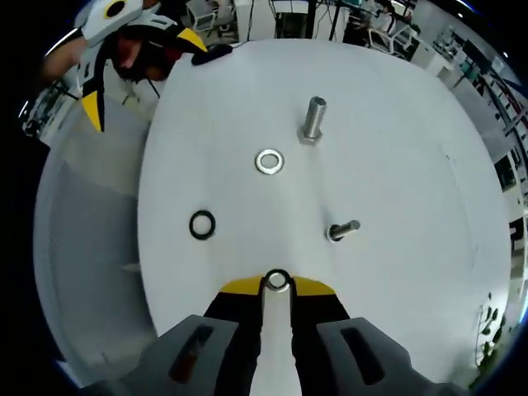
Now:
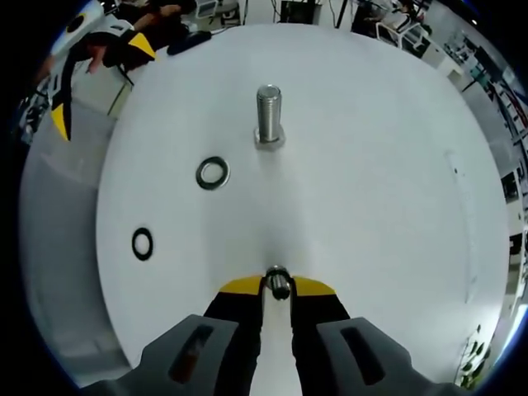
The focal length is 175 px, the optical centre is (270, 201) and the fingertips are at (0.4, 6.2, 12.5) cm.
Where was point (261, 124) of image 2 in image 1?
[307, 123]
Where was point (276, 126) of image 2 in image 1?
[318, 126]
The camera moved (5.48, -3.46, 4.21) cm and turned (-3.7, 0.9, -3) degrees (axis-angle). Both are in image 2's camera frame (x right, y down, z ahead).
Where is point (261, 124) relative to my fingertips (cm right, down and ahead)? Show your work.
Match in image 1: (307, 123)
Lens distortion: too large to triangulate
Depth by eye ≈ 14.5 cm
Right of the camera ≈ -0.7 cm
Down from the camera ≈ -6.9 cm
From the fingertips = (right, down, depth) - fingertips = (-0.7, -6.9, 14.5) - (0.4, 6.2, 12.5) = (-1.1, -13.1, 2.0) cm
Is that point where the fingertips would close? no
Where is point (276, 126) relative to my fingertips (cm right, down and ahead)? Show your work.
Match in image 1: (318, 126)
Lens distortion: too large to triangulate
Depth by eye ≈ 14.7 cm
Right of the camera ≈ 0.6 cm
Down from the camera ≈ -6.7 cm
From the fingertips = (right, down, depth) - fingertips = (0.6, -6.7, 14.7) - (0.4, 6.2, 12.5) = (0.2, -12.9, 2.2) cm
Is that point where the fingertips would close? no
